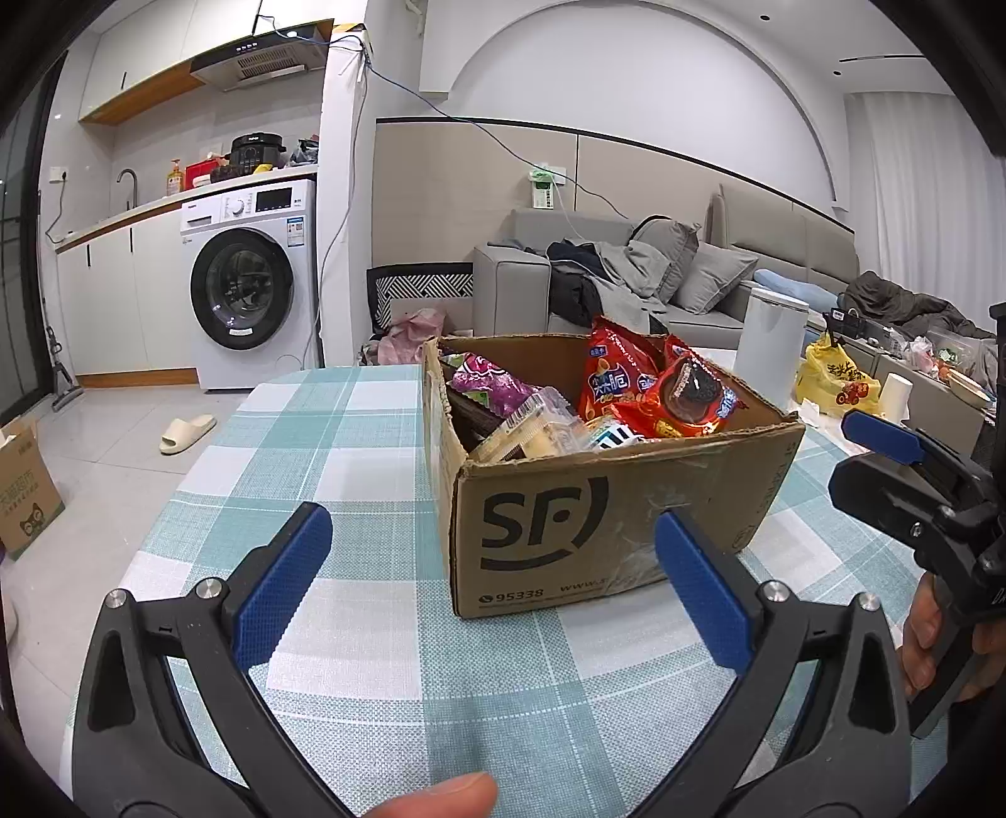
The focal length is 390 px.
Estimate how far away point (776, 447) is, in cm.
16.3
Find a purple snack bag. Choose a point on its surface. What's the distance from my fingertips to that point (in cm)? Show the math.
Where the fingertips would meet: at (491, 496), depth ≈ 13.1 cm
Purple snack bag: at (476, 379), depth ≈ 22.7 cm
Ahead = object depth − fingertip depth = 22.7 − 13.1 = 9.6 cm
Right of the fingertips ≈ -0.9 cm
Down from the fingertips ≈ -4.4 cm
Total distance = √(ahead² + right² + down²) = √(9.6² + (-0.9)² + (-4.4)²) = 10.6 cm
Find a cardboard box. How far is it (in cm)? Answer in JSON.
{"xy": [542, 532], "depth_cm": 15.1}
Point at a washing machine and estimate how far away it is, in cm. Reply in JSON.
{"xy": [246, 240], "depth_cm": 115.9}
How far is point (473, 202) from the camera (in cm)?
179.3
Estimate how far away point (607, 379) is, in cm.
24.2
